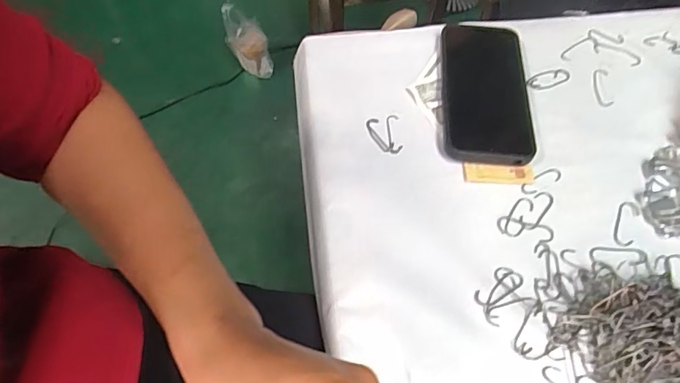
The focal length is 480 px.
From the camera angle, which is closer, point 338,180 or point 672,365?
point 672,365

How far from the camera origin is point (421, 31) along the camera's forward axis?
53.5 centimetres

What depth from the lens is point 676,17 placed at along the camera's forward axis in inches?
21.64

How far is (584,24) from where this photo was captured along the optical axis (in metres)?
0.543

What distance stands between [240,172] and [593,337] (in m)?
1.276

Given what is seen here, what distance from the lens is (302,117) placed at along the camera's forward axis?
0.474 m

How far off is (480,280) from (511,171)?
11.1 cm

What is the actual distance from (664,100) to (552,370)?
0.310 metres

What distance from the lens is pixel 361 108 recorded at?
470 mm

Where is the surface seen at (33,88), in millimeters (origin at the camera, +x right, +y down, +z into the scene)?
(-166, -56, 259)

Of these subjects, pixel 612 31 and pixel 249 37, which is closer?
pixel 612 31

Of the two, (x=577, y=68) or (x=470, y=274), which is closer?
(x=470, y=274)

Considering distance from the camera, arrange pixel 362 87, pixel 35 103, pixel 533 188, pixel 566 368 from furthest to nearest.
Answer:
pixel 362 87 > pixel 533 188 > pixel 566 368 > pixel 35 103

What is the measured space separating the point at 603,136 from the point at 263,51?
4.117 feet

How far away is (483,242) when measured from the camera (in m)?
0.393

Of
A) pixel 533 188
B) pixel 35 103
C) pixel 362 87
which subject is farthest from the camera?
pixel 362 87

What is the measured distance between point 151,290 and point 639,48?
1.827 ft

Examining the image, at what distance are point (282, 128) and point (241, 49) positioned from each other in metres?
0.274

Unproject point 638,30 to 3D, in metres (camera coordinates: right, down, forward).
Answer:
(0.336, -0.181, 0.539)

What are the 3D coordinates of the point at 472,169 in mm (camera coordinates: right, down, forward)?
(120, -19, 431)

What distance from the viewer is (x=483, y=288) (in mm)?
370

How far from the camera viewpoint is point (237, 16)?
147.6 centimetres

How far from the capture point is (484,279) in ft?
1.229
